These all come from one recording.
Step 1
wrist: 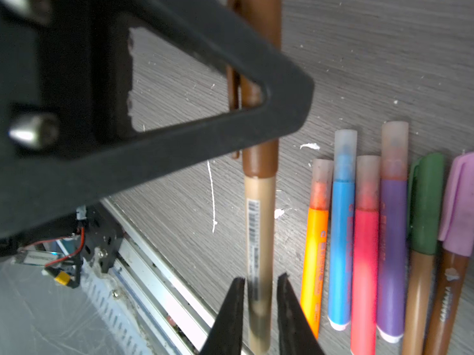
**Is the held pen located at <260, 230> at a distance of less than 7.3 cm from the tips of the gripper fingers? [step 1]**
Yes.

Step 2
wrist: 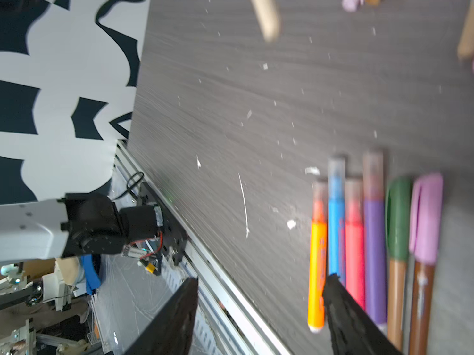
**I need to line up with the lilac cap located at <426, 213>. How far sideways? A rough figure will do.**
Right by 12 cm.

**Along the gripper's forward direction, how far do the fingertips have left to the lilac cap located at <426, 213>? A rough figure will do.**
~6 cm.

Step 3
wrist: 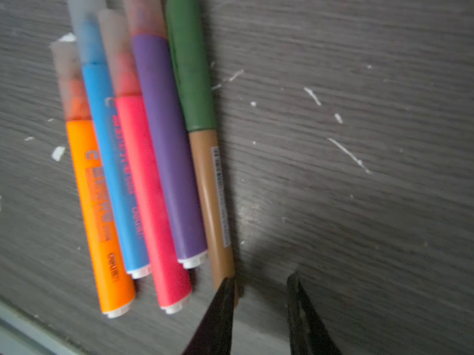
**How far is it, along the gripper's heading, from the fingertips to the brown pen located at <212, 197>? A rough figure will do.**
~2 cm.

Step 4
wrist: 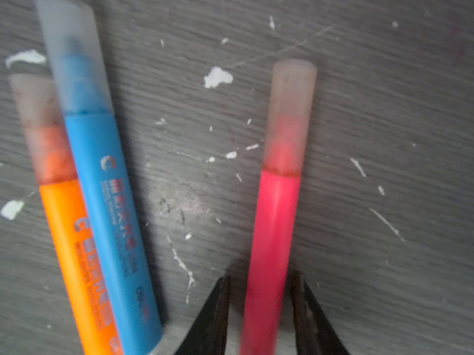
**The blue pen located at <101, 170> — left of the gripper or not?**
Yes.

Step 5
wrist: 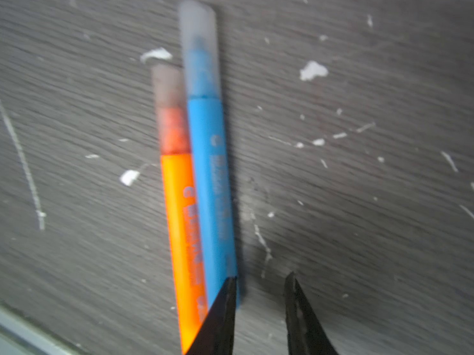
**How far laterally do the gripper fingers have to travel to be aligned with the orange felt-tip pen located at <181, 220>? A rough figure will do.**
Left by 4 cm.

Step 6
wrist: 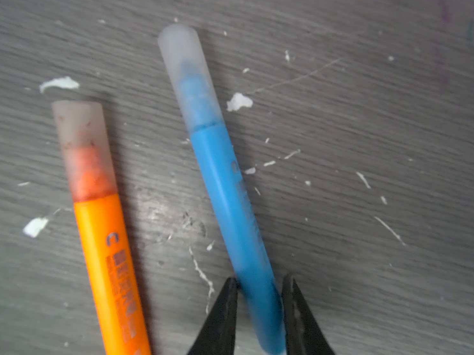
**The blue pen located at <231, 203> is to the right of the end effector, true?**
No.

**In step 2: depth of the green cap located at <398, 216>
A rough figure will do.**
~16 cm.

